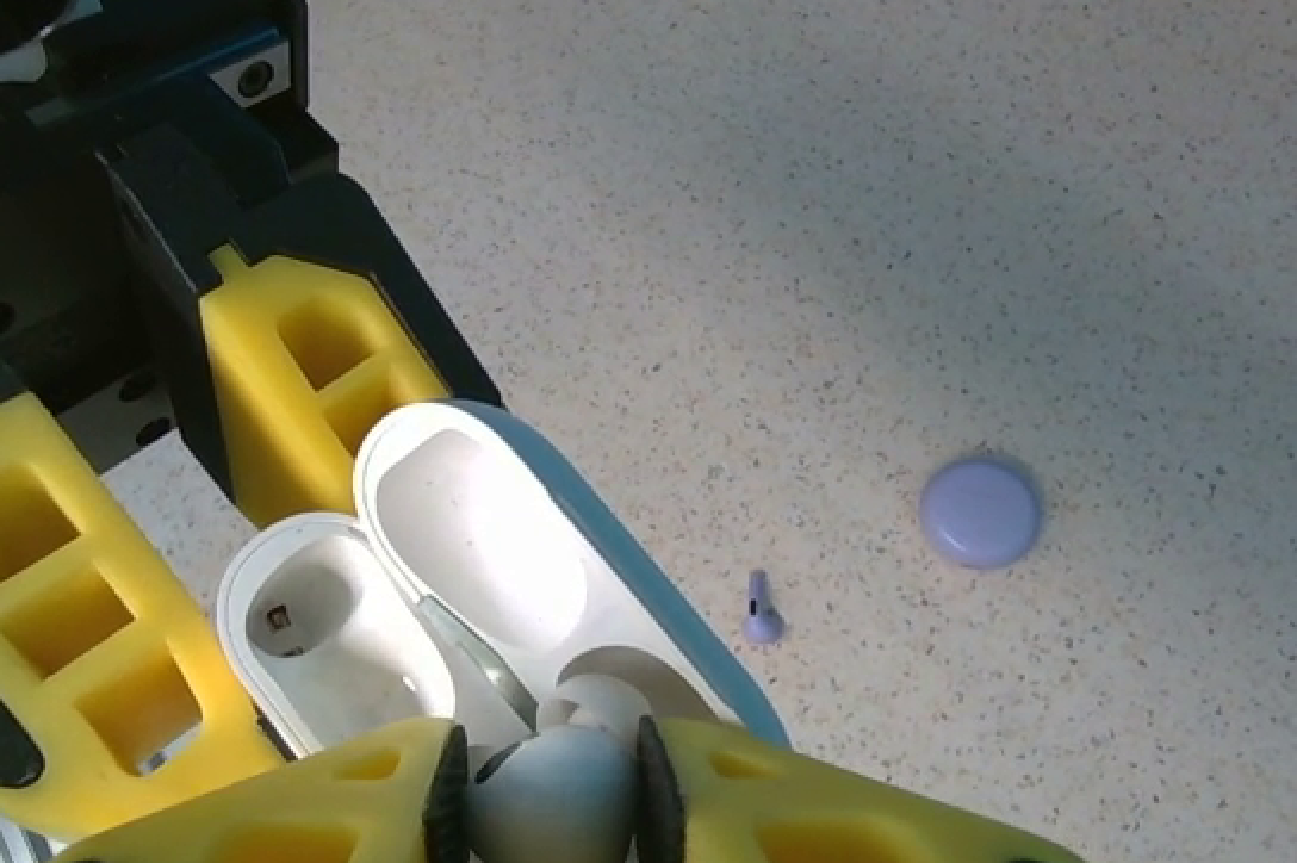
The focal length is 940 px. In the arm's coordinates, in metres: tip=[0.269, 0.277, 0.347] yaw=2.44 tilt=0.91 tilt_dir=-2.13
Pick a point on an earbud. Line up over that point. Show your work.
Earbud: at (551, 799)
Where the gripper would land: (551, 763)
Offset right in the image: about 0.002 m
Offset up in the image: about -0.004 m
Image right, in the arm's axes = (cos(yaw), sin(yaw)) = (cos(2.44), sin(2.44)) = (-0.764, 0.645)
Image up, in the arm's axes = (-sin(yaw), cos(yaw)) = (-0.645, -0.764)
Move = offset right * image right + offset up * image up = 0.002 * (-0.764, 0.645) + (-0.004) * (-0.645, -0.764) = (0.001, 0.004) m
Target = tip + move = (0.269, 0.277) + (0.001, 0.004) = (0.270, 0.281) m
Distance to move = sqrt(0.001^2 + 0.004^2) = 0.004 m
Lined up before moving (within 0.02 m)? 0.004 < 0.02, so yes
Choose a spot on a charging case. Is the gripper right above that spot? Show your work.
Charging case: at (478, 516)
Where the gripper would land: (551, 763)
Offset right in the image: about -0.007 m
Offset up in the image: about 0.023 m
Image right, in the arm's axes = (cos(yaw), sin(yaw)) = (cos(2.44), sin(2.44)) = (-0.764, 0.645)
Image up, in the arm's axes = (-sin(yaw), cos(yaw)) = (-0.645, -0.764)
Move = offset right * image right + offset up * image up = -0.007 * (-0.764, 0.645) + 0.023 * (-0.645, -0.764) = (-0.009, -0.022) m
Target = tip + move = (0.269, 0.277) + (-0.009, -0.022) = (0.260, 0.255) m
Distance to move = sqrt((-0.009)^2 + (-0.022)^2) = 0.024 m
Lined up (within 0.02 m)? 0.024 >= 0.02, so no
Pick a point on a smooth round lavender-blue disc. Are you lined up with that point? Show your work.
Smooth round lavender-blue disc: at (981, 513)
Where the gripper would land: (551, 763)
Offset right in the image: about 0.134 m
Offset up in the image: about 0.123 m
Image right, in the arm's axes = (cos(yaw), sin(yaw)) = (cos(2.44), sin(2.44)) = (-0.764, 0.645)
Image up, in the arm's axes = (-sin(yaw), cos(yaw)) = (-0.645, -0.764)
Move = offset right * image right + offset up * image up = 0.134 * (-0.764, 0.645) + 0.123 * (-0.645, -0.764) = (-0.182, -0.008) m
Target = tip + move = (0.269, 0.277) + (-0.182, -0.008) = (0.087, 0.269) m
Distance to move = sqrt((-0.182)^2 + (-0.008)^2) = 0.182 m
Lined up (within 0.02 m)? 0.182 >= 0.02, so no
